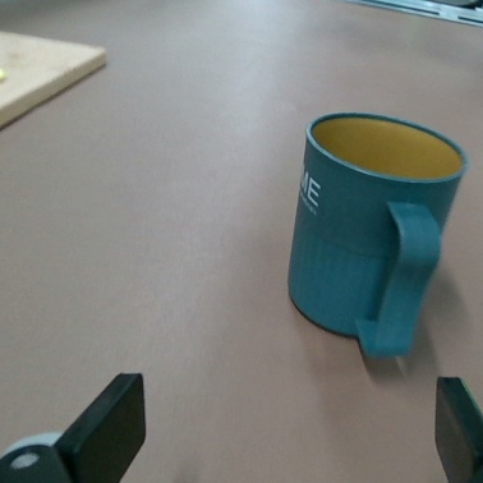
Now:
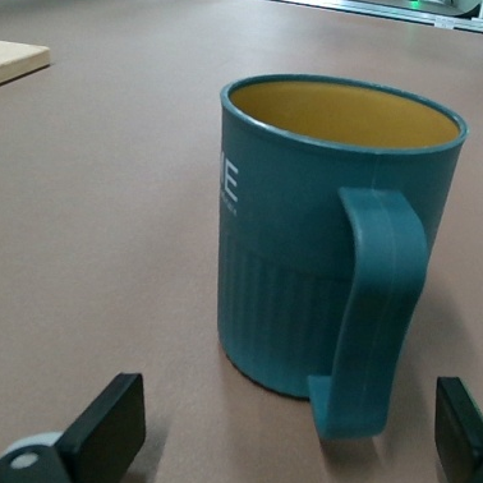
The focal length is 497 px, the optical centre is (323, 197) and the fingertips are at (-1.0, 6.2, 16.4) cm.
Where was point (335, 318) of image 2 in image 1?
[378, 284]
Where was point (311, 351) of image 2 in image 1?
[360, 304]
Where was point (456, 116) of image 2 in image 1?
[463, 147]
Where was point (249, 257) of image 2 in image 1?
[324, 242]
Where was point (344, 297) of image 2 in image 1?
[387, 270]
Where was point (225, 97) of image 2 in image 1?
[308, 133]
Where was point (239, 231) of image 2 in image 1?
[317, 225]
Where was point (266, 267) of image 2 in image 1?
[335, 249]
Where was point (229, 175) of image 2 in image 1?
[312, 188]
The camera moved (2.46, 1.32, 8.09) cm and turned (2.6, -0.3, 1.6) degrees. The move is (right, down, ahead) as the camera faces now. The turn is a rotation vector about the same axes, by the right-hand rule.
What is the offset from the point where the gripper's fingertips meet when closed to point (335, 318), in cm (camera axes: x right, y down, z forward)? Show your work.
Same point in image 1: (378, 284)
Lens distortion: small
Without the rotation = (378, 284) rotated by (-2.6, 0.3, -1.6) degrees = (384, 306)
Disparity in x = 384 - 335 = 49 px
Pixels from centre = 384 - 323 = 61 px
Depth = (focal length * move right - pixels from centre * move ahead) / disparity = (497 * 2.46 - 61 * 8.09) / 49 = (1222.62 - 493.49) / 49 = 729.13 / 49 = 14.9 cm
Right of the camera = (x - centre x) * depth / focal length = (335 - 323) * 14.9 / 497 = 0.4 cm
Down from the camera = (y - centre y) * depth / focal length = (318 - 197) * 14.9 / 497 = 3.6 cm
From the fingertips = (right, down, depth) - fingertips = (0.4, 3.6, 14.9) - (-1.0, 6.2, 16.4) = (1.4, -2.6, -1.5) cm
If I closed now, would that point be between the fingertips? no
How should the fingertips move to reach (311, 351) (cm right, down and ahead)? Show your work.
Same point in image 1: (360, 304)
Lens distortion: small
Without the rotation = (360, 304) rotated by (-2.6, 0.3, -1.6) degrees = (366, 327)
Disparity in x = 366 - 311 = 55 px
Pixels from centre = 366 - 323 = 43 px
Depth = (focal length * move right - pixels from centre * move ahead) / disparity = (497 * 2.46 - 43 * 8.09) / 55 = (1222.62 - 347.87) / 55 = 874.75 / 55 = 15.9 cm
Right of the camera = (x - centre x) * depth / focal length = (311 - 323) * 15.9 / 497 = -0.4 cm
Down from the camera = (y - centre y) * depth / focal length = (351 - 197) * 15.9 / 497 = 4.9 cm
From the fingertips = (right, down, depth) - fingertips = (-0.4, 4.9, 15.9) - (-1.0, 6.2, 16.4) = (0.6, -1.3, -0.5) cm
If I closed now, would that point be between the fingertips? maybe
